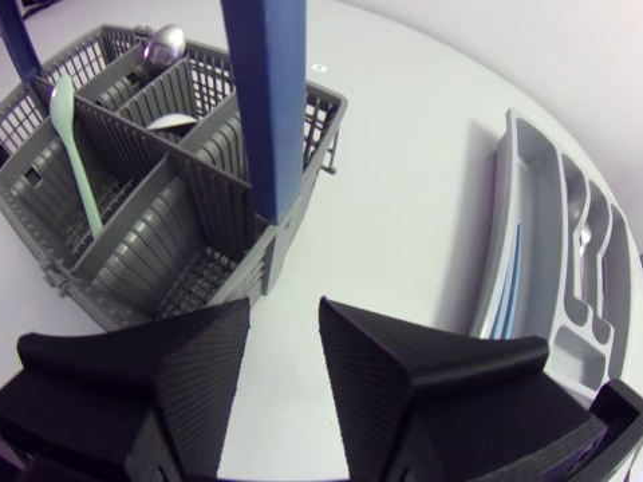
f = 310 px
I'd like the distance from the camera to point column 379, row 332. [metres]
Along the camera's viewing axis, point column 379, row 332 is 0.065 m out.

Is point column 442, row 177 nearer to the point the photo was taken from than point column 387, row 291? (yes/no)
No

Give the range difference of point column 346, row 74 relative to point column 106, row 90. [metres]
Measured from the camera, point column 346, row 74 sits behind point column 106, row 90 by 0.184 m.

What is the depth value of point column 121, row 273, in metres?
Measured from the camera, point column 121, row 273 is 0.135 m away.

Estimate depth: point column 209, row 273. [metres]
In camera coordinates, point column 209, row 273 has a depth of 0.206 m.

